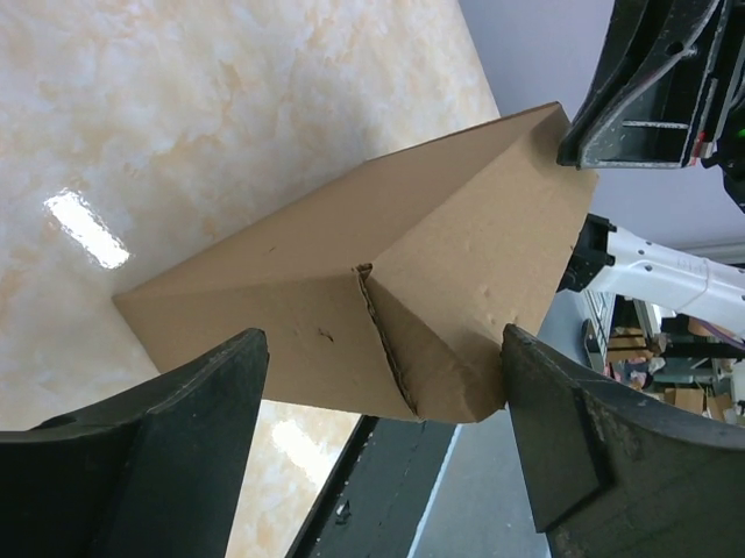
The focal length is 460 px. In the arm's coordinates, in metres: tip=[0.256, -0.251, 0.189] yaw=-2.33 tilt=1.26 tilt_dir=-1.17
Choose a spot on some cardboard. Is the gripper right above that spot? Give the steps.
Cardboard: pixel (384, 284)
Spot straight below the gripper: (381, 338)
Error right in the picture ≈ -0.009 m
Error up in the picture ≈ 0.016 m
Picture right, in the arm's axes = (cos(yaw), sin(yaw)) = (cos(-2.33), sin(-2.33)) = (-0.688, -0.725)
Picture up, in the arm's axes = (-sin(yaw), cos(yaw)) = (0.725, -0.688)
Move = error right · picture right + error up · picture up = -0.009 · (-0.688, -0.725) + 0.016 · (0.725, -0.688) = (0.018, -0.004) m
New position = tip + move = (0.256, -0.251) + (0.018, -0.004) = (0.274, -0.255) m
Distance to move = √(0.018² + (-0.004)²) = 0.018 m
Lined up (within 0.02 m)? 0.018 < 0.02, so yes
